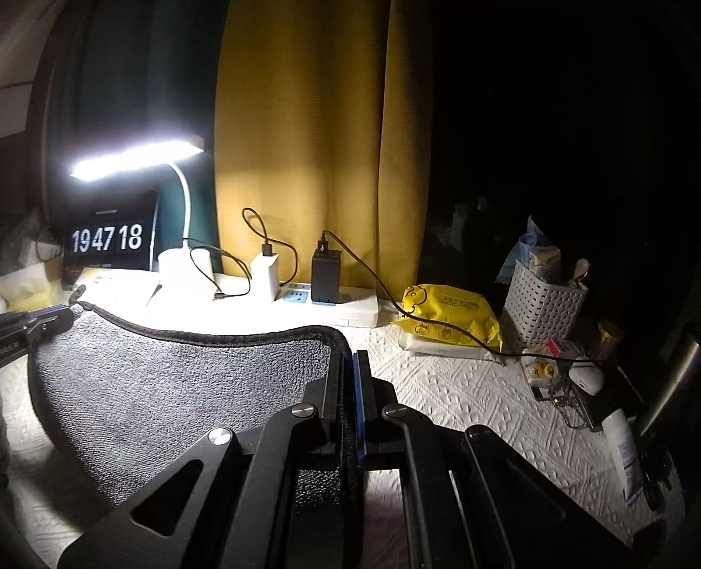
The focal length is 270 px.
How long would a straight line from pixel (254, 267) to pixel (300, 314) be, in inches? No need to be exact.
Approx. 4 in.
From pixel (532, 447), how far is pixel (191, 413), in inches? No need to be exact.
Approx. 12 in.
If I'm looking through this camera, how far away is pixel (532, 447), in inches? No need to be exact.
Approx. 8 in.
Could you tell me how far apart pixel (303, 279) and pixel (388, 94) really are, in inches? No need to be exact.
Approx. 12 in.
